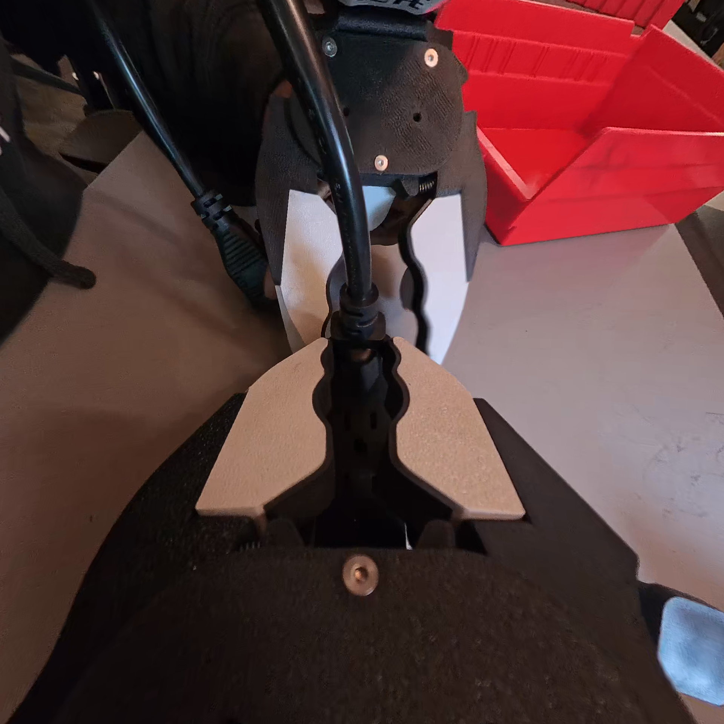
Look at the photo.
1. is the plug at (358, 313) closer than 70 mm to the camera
No.
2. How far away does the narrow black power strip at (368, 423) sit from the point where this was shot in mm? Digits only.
144
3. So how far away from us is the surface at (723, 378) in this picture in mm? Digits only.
256
